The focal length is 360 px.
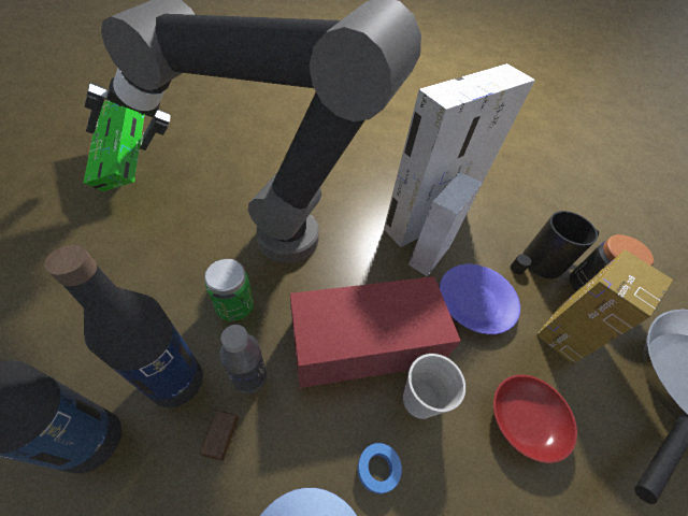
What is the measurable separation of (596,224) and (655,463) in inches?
20.39

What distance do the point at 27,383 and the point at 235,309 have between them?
0.264 m

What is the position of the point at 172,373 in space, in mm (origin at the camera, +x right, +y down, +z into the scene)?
(-210, 141, 435)

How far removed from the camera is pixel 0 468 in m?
0.446

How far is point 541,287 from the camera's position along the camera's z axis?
2.245 ft

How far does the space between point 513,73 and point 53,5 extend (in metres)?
1.588

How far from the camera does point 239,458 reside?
0.473 metres

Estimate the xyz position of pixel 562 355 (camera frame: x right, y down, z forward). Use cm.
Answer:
(36.8, 16.4, 59.9)

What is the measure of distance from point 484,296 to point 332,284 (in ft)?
0.921

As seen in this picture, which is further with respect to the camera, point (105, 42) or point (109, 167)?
point (109, 167)

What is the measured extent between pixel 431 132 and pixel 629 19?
1.913m

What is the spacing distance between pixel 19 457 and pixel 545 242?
0.787 m

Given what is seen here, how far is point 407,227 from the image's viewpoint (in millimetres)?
669

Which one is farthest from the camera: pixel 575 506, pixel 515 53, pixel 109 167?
pixel 515 53

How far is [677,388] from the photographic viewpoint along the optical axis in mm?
578

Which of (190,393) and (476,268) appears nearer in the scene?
(190,393)

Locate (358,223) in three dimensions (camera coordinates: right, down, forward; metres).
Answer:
(0.030, -0.073, 0.747)

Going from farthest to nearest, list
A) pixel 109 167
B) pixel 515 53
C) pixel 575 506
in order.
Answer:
pixel 515 53, pixel 109 167, pixel 575 506

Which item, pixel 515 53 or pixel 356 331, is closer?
pixel 356 331

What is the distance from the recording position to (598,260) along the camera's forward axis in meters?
0.622

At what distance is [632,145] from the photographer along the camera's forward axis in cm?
101.4

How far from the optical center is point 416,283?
1.821 ft

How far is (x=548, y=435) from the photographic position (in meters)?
0.517
